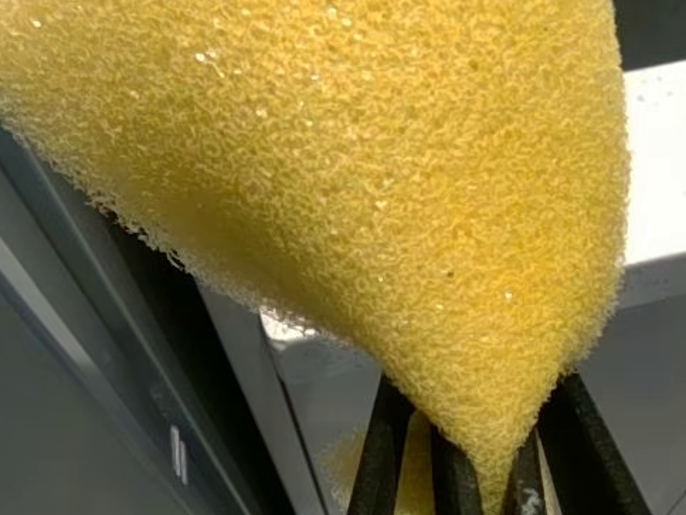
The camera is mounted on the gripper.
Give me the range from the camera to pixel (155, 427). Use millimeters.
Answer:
378 millimeters or so.
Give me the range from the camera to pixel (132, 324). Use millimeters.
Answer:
336 millimeters or so.
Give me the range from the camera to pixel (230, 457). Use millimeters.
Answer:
466 millimeters or so.
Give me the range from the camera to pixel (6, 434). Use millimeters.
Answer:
351 millimeters or so.
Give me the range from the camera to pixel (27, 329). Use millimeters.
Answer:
304 millimeters or so.
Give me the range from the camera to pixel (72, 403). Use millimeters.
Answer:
342 millimeters or so.
